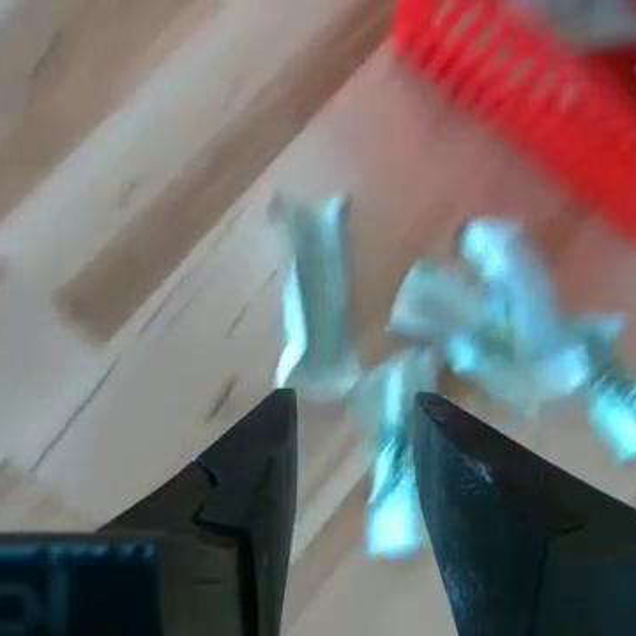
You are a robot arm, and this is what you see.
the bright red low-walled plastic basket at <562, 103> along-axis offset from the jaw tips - 0.09 metres
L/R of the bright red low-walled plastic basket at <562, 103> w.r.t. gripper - right
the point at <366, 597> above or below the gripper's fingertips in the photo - below
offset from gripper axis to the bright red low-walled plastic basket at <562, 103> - right: 0.07 metres and up: 0.06 metres
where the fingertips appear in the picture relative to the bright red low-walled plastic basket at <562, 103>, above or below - below
